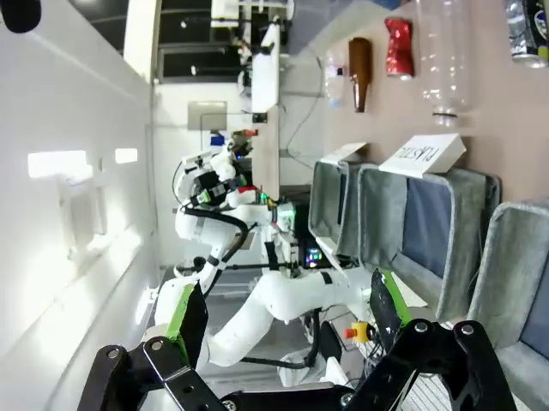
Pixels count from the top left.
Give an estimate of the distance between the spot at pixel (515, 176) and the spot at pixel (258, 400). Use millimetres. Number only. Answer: 426
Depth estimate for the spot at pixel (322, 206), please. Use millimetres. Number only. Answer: 962
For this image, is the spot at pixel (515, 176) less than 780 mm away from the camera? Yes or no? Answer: yes
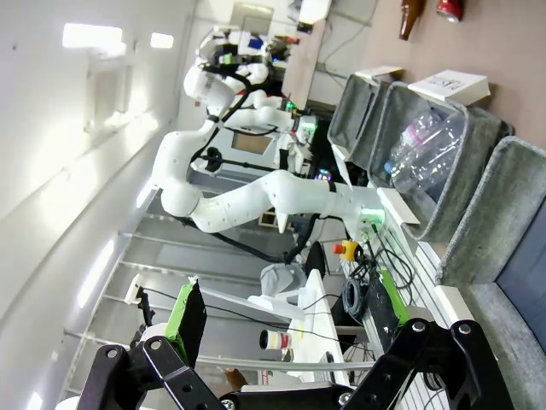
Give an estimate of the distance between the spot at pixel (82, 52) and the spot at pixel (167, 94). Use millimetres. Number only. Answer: 2553
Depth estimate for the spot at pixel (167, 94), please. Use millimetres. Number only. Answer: 4516
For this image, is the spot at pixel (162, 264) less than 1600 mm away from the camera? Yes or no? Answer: no
